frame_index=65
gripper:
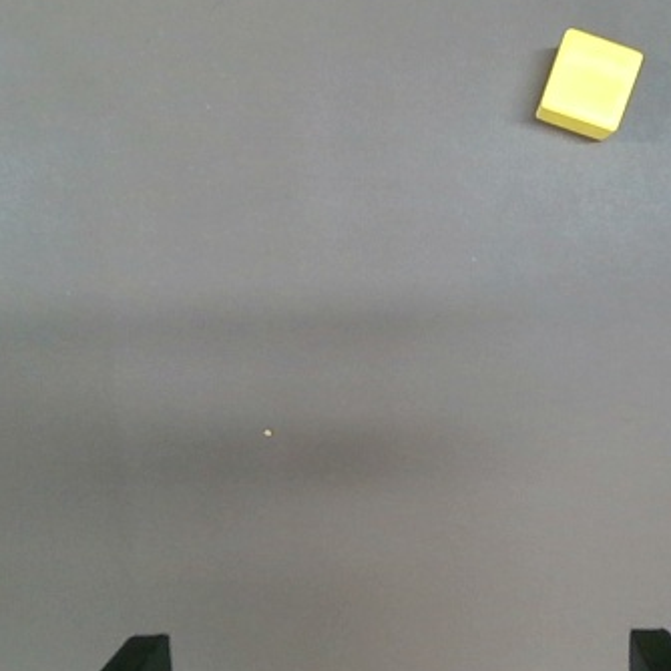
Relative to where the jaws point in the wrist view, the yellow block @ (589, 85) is 19 cm up.
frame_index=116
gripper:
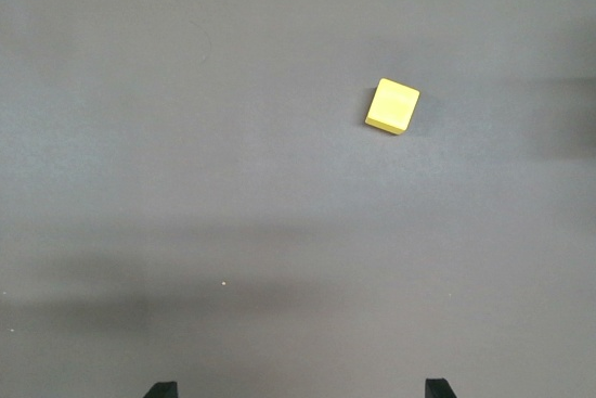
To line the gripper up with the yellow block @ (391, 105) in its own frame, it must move 17 cm up.
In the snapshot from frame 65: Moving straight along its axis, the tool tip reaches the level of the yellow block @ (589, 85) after 34 cm.
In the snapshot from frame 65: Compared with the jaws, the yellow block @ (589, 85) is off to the right.
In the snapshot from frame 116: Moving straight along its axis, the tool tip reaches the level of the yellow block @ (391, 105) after 37 cm.
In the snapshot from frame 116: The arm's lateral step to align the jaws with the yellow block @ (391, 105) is 9 cm to the right.
